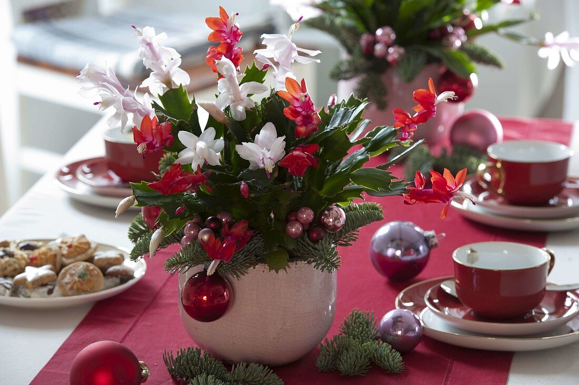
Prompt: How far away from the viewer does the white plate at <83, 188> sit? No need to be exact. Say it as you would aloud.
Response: one thousand two hundred seventy-eight millimetres

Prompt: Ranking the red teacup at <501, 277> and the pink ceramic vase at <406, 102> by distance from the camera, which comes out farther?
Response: the pink ceramic vase

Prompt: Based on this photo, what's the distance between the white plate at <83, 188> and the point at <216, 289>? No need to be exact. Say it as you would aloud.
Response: four hundred sixty-seven millimetres

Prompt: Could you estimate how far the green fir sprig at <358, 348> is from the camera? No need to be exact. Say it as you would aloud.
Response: nine hundred six millimetres

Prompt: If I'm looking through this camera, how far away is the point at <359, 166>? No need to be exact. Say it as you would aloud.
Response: eight hundred sixty-seven millimetres

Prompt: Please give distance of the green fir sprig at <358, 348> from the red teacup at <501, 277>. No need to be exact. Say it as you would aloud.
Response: one hundred thirty-six millimetres

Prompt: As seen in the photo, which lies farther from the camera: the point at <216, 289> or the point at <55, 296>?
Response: the point at <55, 296>

